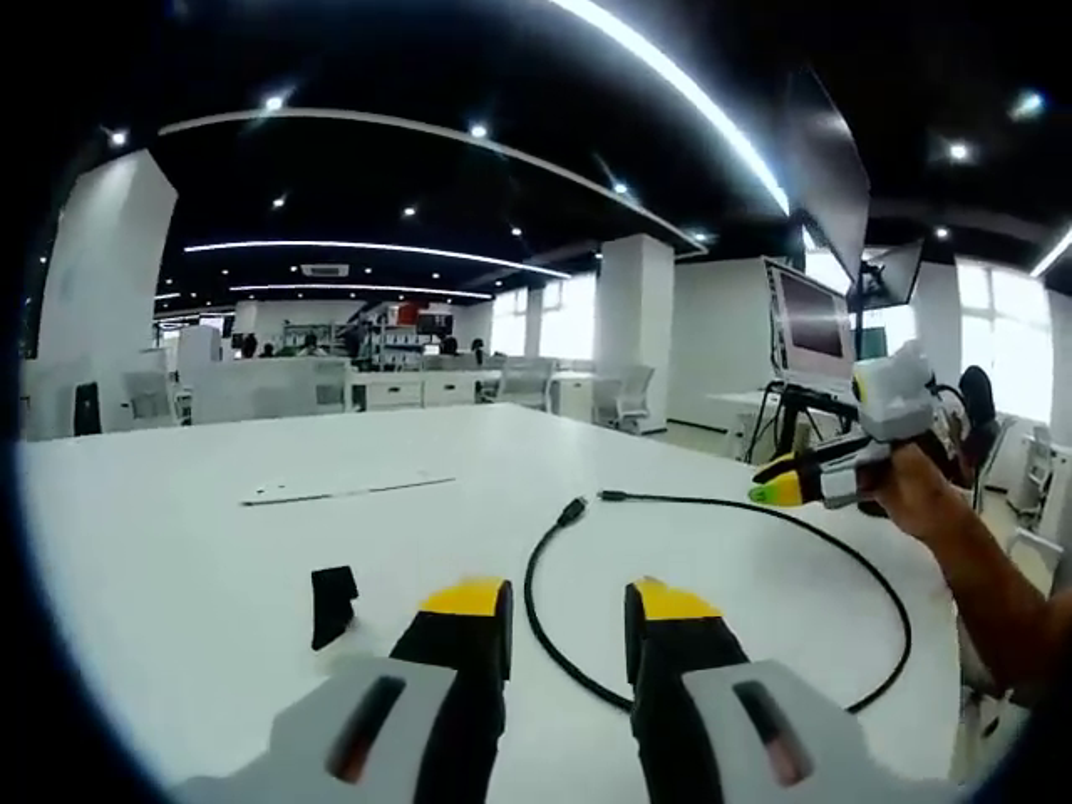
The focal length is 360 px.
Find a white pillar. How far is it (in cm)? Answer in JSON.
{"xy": [633, 292], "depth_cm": 449.4}
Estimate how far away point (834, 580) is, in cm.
21.8
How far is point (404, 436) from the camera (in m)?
0.69
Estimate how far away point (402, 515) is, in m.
0.35
